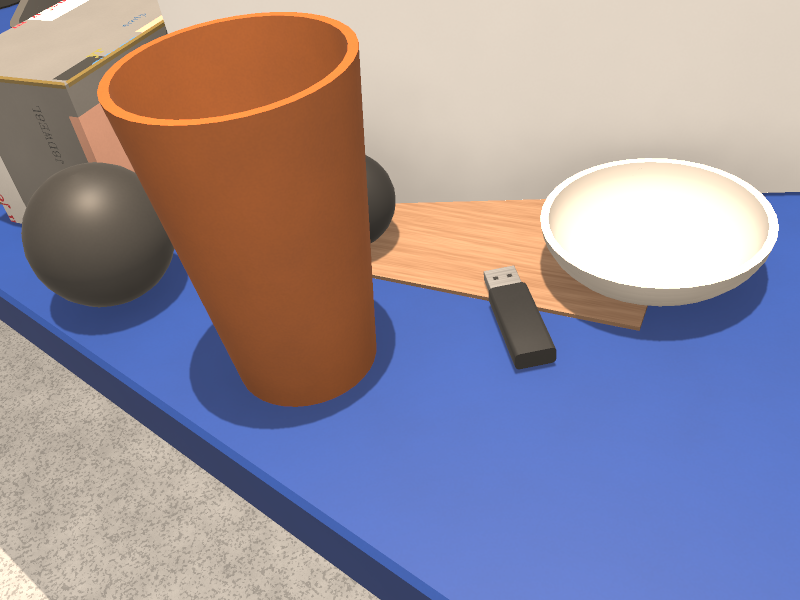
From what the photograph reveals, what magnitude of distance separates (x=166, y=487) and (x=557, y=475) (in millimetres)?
1059

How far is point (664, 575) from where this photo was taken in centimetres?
20.6

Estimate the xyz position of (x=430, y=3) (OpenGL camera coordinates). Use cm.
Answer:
(1.1, 11.0, -29.3)

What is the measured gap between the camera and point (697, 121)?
1.017 feet

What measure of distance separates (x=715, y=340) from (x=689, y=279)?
0.088 feet

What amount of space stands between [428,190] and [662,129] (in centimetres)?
9.9

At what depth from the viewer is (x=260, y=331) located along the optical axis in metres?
0.241

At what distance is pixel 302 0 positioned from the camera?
11.77 inches

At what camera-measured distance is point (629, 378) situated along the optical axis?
26.0 cm

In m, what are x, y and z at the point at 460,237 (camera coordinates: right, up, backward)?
(0.025, 0.026, -0.328)

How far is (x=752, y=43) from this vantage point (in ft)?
0.944

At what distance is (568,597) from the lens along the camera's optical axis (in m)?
0.205

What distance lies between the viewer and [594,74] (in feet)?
0.994

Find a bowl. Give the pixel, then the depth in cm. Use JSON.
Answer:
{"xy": [658, 230], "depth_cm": 30.9}

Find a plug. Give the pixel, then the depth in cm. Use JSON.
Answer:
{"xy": [519, 319], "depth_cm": 27.5}

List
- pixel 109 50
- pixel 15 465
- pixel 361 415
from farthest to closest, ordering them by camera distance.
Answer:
pixel 15 465 > pixel 109 50 > pixel 361 415

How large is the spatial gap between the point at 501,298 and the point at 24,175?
221 millimetres

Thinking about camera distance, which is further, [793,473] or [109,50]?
[109,50]

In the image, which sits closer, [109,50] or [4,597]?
[109,50]
